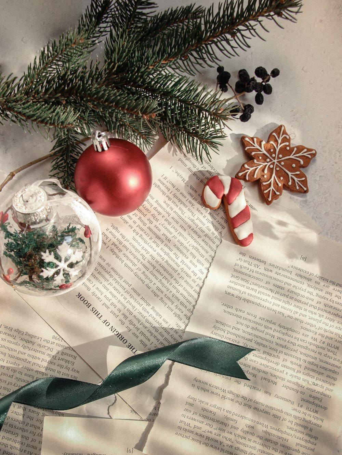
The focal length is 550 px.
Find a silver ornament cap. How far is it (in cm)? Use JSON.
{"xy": [31, 205], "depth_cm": 35.6}
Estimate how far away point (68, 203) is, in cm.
38.5
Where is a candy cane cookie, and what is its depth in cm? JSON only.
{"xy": [231, 206], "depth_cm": 44.1}
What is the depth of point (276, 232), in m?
0.449
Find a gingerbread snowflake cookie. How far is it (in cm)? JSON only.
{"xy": [275, 165], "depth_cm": 45.2}
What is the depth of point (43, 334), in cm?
42.8
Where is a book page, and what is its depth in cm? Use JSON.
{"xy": [147, 267], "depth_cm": 44.1}
